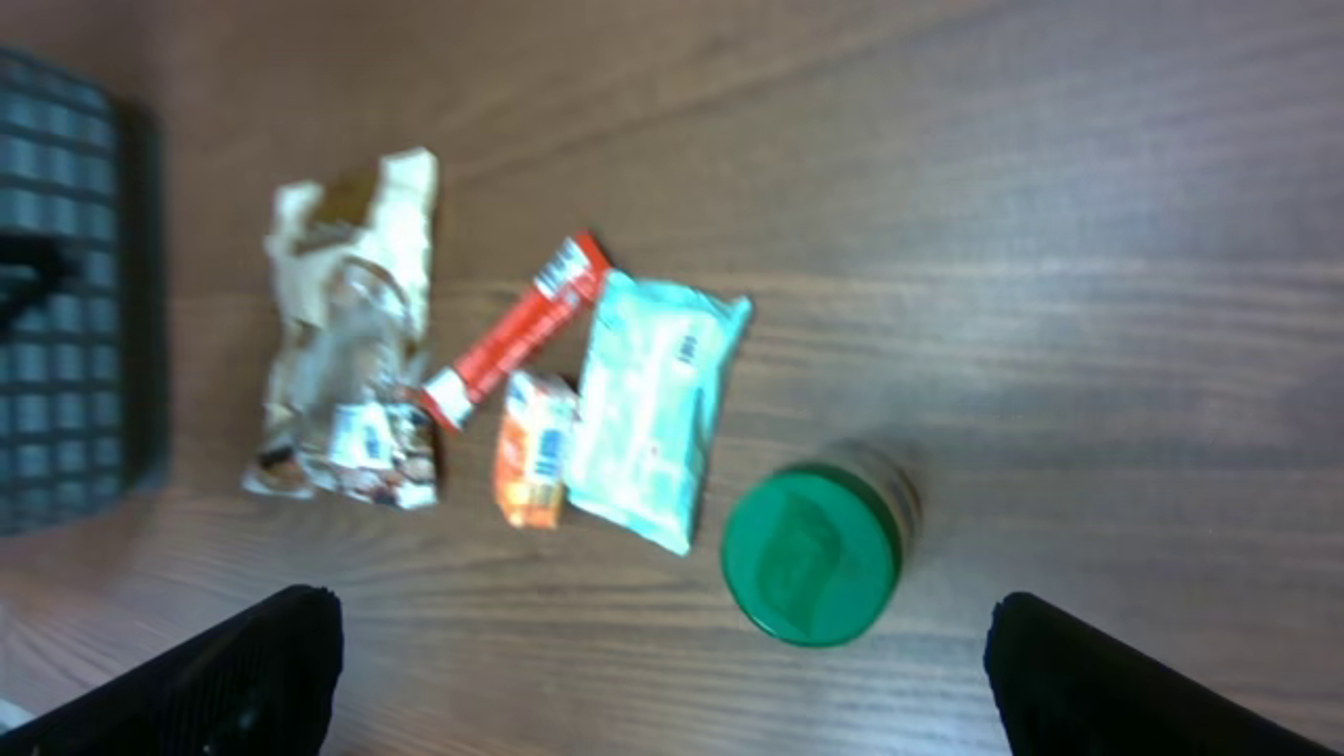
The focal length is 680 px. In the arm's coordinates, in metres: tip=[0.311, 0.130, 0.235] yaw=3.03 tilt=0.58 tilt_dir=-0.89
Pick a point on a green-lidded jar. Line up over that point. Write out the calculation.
Green-lidded jar: pixel (824, 523)
Going straight down, the gripper lands at: (891, 434)
Offset right in the picture ≈ -0.012 m
Offset up in the picture ≈ -0.024 m
Picture right, in the arm's axes = (cos(yaw), sin(yaw)) = (cos(3.03), sin(3.03)) = (-0.994, 0.111)
Picture up, in the arm's axes = (-sin(yaw), cos(yaw)) = (-0.111, -0.994)
Move = offset right · picture right + offset up · picture up = -0.012 · (-0.994, 0.111) + (-0.024) · (-0.111, -0.994) = (0.015, 0.023) m
Target = tip + move = (0.311, 0.130) + (0.015, 0.023) = (0.326, 0.153) m
Length of the move = √(0.015² + 0.023²) = 0.027 m
Lined up before moving (within 0.02 m)? 0.027 ≥ 0.02, so no
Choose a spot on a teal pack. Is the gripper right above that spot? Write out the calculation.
Teal pack: pixel (664, 328)
Going straight down, the gripper lands at: (891, 434)
Offset right in the picture ≈ -0.109 m
Offset up in the picture ≈ 0.050 m
Picture right, in the arm's axes = (cos(yaw), sin(yaw)) = (cos(3.03), sin(3.03)) = (-0.994, 0.111)
Picture up, in the arm's axes = (-sin(yaw), cos(yaw)) = (-0.111, -0.994)
Move = offset right · picture right + offset up · picture up = -0.109 · (-0.994, 0.111) + 0.050 · (-0.111, -0.994) = (0.103, -0.062) m
Target = tip + move = (0.311, 0.130) + (0.103, -0.062) = (0.414, 0.068) m
Length of the move = √(0.103² + (-0.062)²) = 0.120 m
Lined up (within 0.02 m)? 0.120 ≥ 0.02, so no
